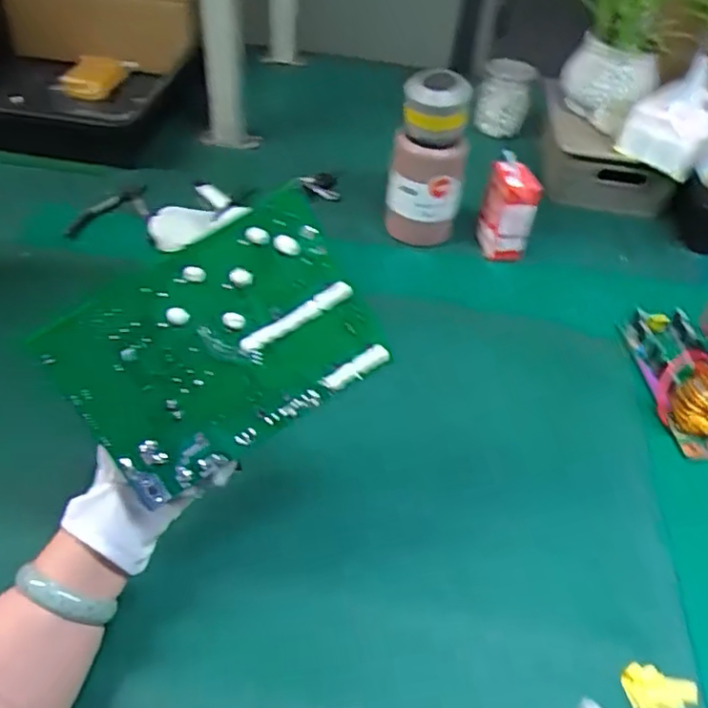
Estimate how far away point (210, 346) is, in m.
0.42
